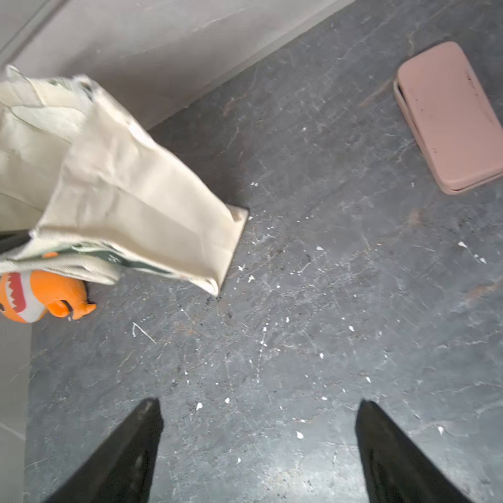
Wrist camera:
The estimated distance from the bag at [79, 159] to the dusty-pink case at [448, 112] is 38.7 centimeters.
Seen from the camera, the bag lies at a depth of 24.3 centimeters.
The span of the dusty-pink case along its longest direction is 17.1 centimeters.
